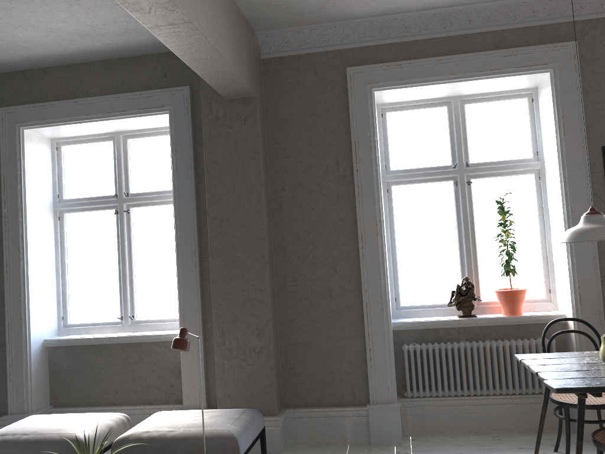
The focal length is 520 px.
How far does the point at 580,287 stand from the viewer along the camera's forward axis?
388cm

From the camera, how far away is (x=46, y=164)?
4.88m

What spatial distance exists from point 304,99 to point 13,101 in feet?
8.60

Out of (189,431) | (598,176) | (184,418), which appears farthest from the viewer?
(598,176)

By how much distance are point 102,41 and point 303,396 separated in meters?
3.26

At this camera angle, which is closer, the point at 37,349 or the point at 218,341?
the point at 218,341

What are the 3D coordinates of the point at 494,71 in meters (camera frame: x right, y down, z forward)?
(1.31, -1.20, 4.05)

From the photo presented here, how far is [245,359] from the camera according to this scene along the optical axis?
403 centimetres

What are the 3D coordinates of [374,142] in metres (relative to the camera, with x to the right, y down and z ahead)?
(0.39, -0.67, 4.16)

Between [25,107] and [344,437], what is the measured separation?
389cm

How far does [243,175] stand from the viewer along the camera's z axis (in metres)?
4.11

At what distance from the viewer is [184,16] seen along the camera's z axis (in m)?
2.75

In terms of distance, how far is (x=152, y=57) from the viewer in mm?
4480

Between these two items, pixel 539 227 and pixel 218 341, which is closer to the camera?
pixel 218 341

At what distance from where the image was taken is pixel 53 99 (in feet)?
15.1

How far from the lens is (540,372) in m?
3.00

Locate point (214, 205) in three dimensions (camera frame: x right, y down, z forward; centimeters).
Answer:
(-88, -17, 413)

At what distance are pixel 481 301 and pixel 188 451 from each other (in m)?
2.55

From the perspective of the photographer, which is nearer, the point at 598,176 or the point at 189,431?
the point at 189,431

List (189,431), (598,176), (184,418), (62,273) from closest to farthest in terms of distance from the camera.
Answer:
(189,431)
(184,418)
(598,176)
(62,273)

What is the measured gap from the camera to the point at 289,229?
4.24 m

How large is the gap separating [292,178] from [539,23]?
89.2 inches

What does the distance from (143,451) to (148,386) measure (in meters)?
1.46
